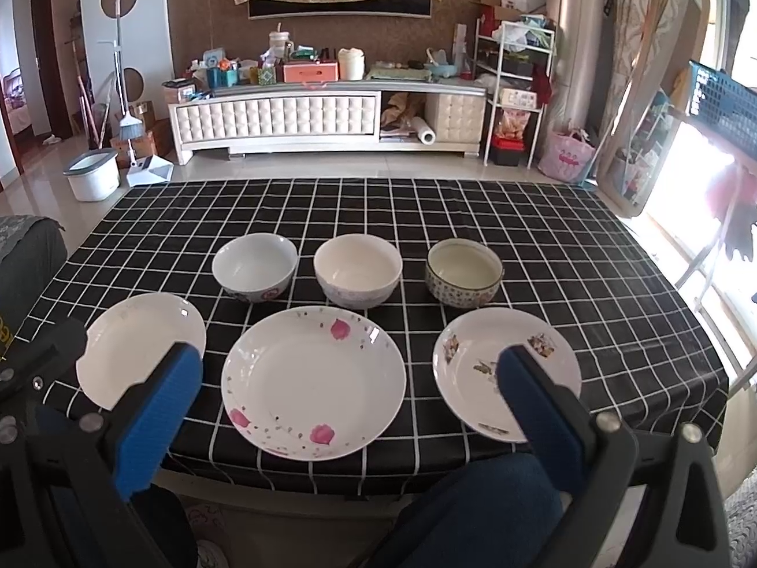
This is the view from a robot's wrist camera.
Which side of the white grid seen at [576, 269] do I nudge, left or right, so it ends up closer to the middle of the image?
Right.
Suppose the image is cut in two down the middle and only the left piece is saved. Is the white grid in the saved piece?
No.
